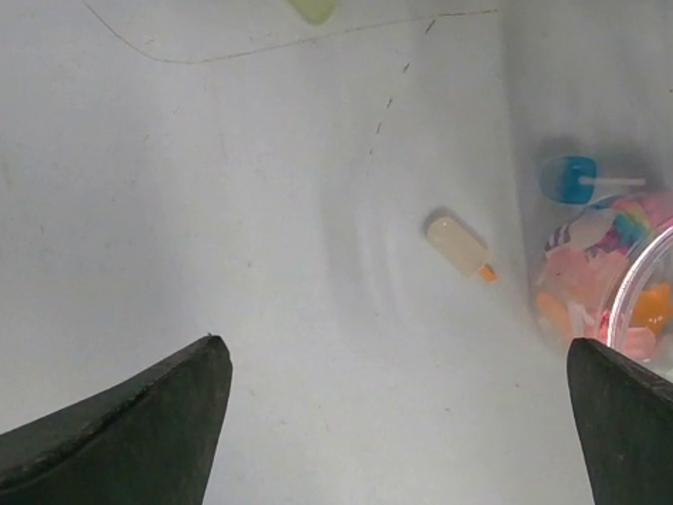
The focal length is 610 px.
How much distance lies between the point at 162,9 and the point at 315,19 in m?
0.062

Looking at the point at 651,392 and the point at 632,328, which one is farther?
the point at 632,328

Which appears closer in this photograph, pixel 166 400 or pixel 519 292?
pixel 166 400

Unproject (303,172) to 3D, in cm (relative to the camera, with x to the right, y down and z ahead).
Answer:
(-1.3, -3.3, 26.1)

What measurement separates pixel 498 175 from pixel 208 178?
12.2 cm

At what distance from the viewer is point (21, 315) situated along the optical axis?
0.277m

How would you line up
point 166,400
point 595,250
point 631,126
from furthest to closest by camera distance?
point 631,126 → point 595,250 → point 166,400

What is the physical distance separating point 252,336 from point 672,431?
0.204m

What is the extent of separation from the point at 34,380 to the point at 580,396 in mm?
239

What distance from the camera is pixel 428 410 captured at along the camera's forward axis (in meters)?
0.268

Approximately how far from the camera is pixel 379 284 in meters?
0.264

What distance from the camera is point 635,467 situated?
0.099 metres

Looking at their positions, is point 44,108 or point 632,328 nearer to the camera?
point 632,328

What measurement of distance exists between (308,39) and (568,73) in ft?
0.358

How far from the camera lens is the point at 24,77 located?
0.874 ft

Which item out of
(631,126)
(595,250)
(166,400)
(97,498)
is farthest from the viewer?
(631,126)

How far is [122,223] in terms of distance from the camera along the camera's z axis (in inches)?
10.61

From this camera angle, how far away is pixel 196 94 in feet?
0.859

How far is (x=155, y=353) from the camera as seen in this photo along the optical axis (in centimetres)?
27.4

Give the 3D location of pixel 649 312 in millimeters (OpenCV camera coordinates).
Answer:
(133, 25, 245)

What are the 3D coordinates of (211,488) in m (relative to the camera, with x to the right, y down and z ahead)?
(-0.056, 0.108, 0.279)

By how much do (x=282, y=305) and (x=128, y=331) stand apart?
0.068 metres

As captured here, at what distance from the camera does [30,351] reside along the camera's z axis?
0.914ft
